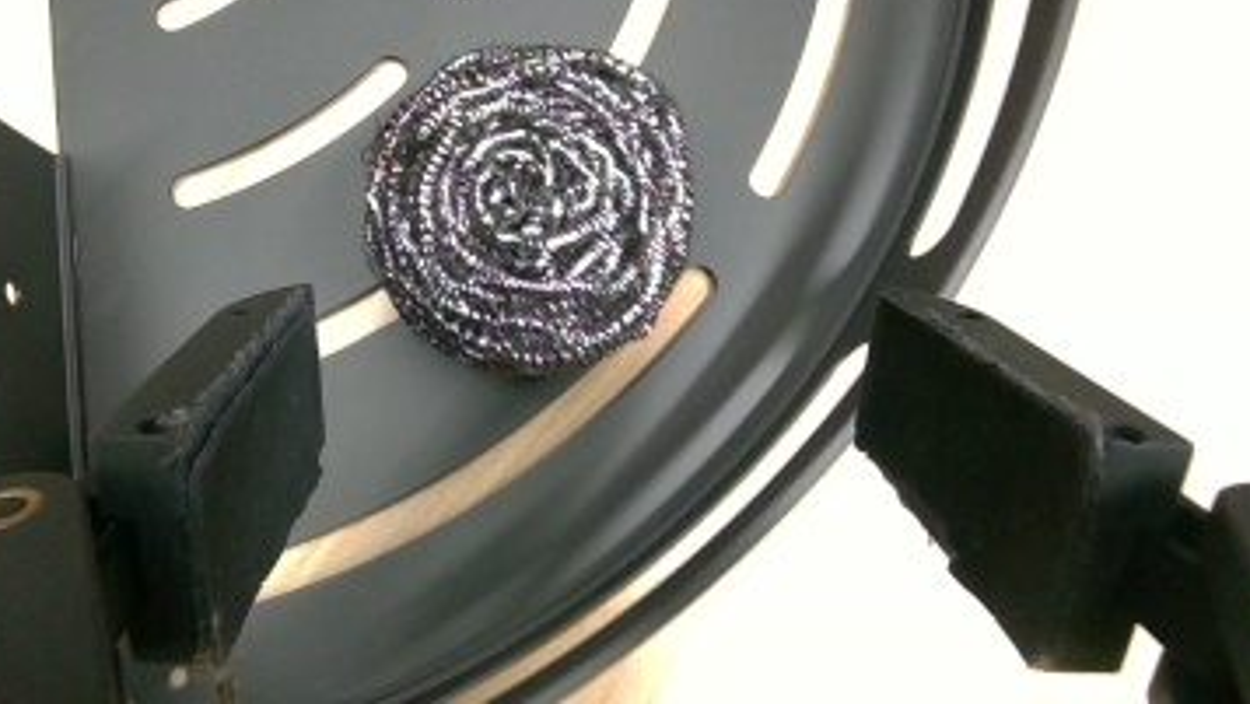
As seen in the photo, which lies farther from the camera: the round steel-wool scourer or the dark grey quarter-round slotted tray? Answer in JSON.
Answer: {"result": "dark grey quarter-round slotted tray"}
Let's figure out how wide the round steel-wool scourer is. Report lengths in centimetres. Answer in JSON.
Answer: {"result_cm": 5}
